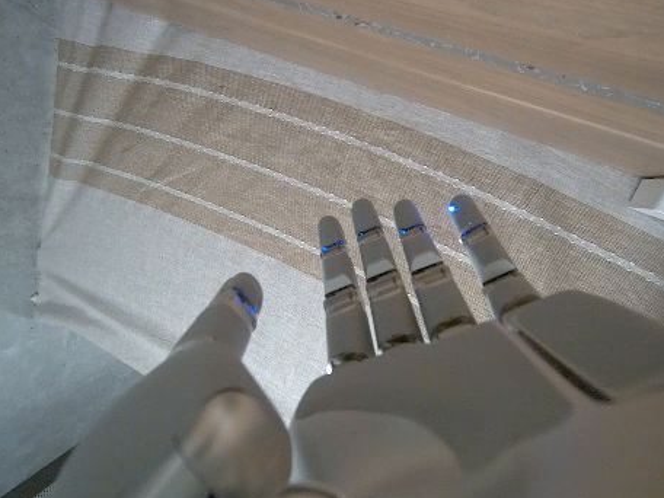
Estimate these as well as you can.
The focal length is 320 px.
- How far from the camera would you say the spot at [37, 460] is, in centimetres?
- Approximately 120.5 cm.
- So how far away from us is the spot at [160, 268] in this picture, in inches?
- Approximately 32.3 in.
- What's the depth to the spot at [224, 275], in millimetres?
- Approximately 761 mm.
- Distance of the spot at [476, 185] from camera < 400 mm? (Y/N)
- N.
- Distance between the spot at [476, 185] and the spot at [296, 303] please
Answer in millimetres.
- Approximately 418 mm.
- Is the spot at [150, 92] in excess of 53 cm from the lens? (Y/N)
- Y.
